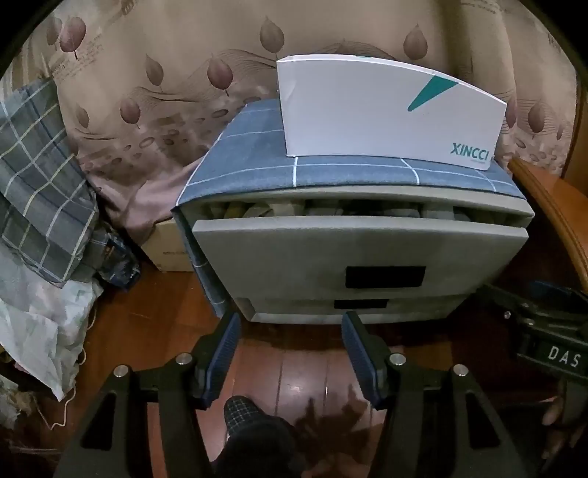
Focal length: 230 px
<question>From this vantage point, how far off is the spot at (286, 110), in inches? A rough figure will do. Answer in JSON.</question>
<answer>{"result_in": 8}</answer>
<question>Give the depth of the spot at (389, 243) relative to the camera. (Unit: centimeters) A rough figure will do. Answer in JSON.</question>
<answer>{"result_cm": 21}</answer>
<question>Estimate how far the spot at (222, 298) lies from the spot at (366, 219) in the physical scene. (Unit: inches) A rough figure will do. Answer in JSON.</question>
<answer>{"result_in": 12}</answer>
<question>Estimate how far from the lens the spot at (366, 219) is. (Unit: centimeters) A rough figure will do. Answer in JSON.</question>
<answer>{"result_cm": 21}</answer>
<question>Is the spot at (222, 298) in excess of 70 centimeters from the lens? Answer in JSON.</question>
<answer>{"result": false}</answer>
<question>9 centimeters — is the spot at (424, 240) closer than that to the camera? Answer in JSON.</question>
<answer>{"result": false}</answer>
